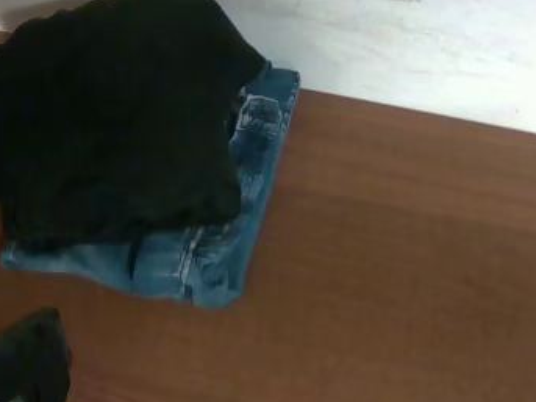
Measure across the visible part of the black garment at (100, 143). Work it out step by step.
Real span ≈ 22.0 cm
Endpoints: (96, 1), (103, 238)
Apparent span = sqrt((103 - 96)^2 + (238 - 1)^2) = 237 px
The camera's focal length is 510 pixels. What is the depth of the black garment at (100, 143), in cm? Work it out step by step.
Distance = focal length * real span / apparent span = 510 * 22.0 / 237 = 47.3 cm
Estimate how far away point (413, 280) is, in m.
0.545
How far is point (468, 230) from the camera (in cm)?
58.7
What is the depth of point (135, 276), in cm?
46.7
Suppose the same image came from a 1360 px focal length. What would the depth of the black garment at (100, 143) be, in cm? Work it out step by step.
Distance = focal length * real span / apparent span = 1360 * 22.0 / 237 = 126.2 cm
